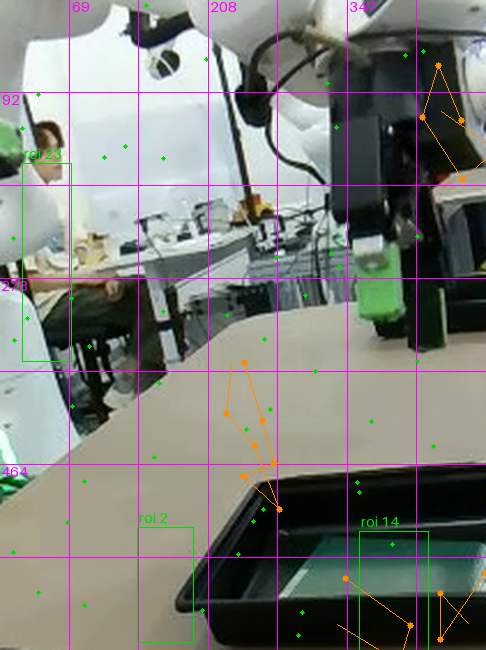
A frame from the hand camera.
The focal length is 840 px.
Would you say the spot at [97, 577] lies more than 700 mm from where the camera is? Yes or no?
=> No
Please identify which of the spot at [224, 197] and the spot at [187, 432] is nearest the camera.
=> spot at [187, 432]
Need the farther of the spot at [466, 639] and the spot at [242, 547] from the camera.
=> spot at [242, 547]
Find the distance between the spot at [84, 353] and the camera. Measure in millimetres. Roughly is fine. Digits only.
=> 3466
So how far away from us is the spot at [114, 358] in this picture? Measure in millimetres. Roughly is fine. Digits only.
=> 3538
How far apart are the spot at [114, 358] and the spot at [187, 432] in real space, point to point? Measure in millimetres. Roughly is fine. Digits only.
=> 2883
